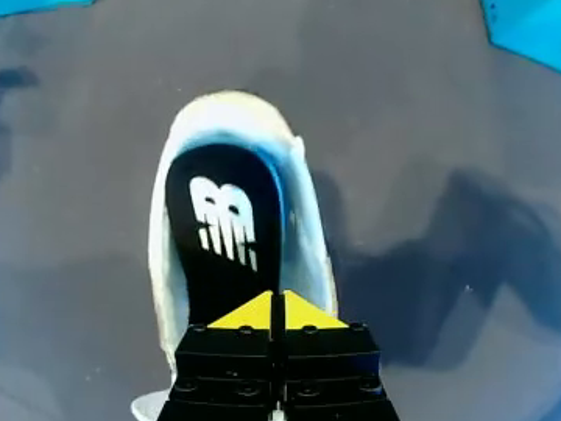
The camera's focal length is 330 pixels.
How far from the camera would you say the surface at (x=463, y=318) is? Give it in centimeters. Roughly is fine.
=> 26
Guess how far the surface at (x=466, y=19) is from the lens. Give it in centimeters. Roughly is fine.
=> 26
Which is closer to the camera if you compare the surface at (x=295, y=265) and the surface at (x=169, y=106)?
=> surface at (x=295, y=265)
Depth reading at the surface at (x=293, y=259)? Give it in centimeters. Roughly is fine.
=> 17
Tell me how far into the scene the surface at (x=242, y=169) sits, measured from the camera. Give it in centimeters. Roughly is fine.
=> 15
